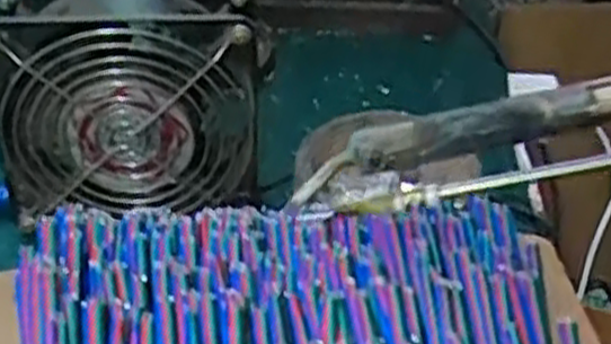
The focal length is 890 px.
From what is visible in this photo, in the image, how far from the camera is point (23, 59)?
37.1cm

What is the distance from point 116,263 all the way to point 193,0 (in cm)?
15.4

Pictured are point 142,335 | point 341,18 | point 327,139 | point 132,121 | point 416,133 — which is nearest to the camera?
point 416,133

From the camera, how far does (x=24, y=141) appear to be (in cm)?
39.9

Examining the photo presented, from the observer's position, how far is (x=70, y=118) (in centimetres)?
39.3

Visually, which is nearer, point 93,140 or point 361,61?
point 93,140

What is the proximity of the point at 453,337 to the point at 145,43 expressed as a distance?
186mm

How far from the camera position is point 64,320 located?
26.8 cm

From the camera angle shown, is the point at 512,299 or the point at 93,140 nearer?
the point at 512,299

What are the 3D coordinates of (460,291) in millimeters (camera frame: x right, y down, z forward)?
(50, 38, 286)

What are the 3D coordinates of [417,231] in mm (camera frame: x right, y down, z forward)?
(37, 20, 295)

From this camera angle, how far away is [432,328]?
278mm

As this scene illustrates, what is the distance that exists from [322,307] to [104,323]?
6.7cm

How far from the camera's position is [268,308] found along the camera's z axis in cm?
28.0

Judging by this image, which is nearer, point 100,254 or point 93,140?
point 100,254

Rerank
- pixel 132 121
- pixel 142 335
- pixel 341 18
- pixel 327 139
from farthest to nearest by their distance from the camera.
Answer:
pixel 341 18 → pixel 327 139 → pixel 132 121 → pixel 142 335

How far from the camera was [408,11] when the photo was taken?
558mm

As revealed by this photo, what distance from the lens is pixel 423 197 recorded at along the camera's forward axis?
257mm

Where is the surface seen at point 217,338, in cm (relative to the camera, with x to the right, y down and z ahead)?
(-2.7, 5.1, 27.3)

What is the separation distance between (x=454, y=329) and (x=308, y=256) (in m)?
0.052

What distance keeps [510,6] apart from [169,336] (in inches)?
25.34

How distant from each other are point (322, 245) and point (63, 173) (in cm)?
16.8

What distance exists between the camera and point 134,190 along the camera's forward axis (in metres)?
0.414
